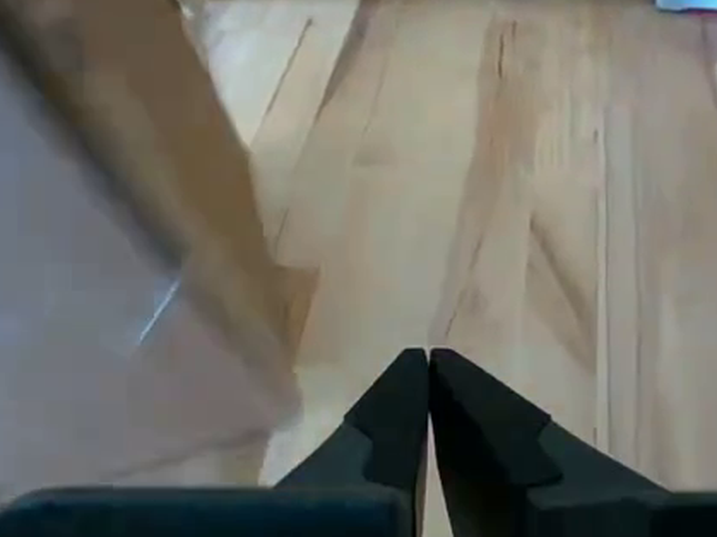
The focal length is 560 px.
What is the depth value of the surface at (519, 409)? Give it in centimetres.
roughly 7.6 centimetres
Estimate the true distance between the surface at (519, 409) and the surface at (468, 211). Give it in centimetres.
roughly 34.1 centimetres
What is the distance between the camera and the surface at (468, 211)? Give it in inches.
roughly 16.0 inches
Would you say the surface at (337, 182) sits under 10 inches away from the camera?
no
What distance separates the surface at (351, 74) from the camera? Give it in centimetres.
roughly 51.1 centimetres
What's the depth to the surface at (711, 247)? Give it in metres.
roughly 0.364 metres
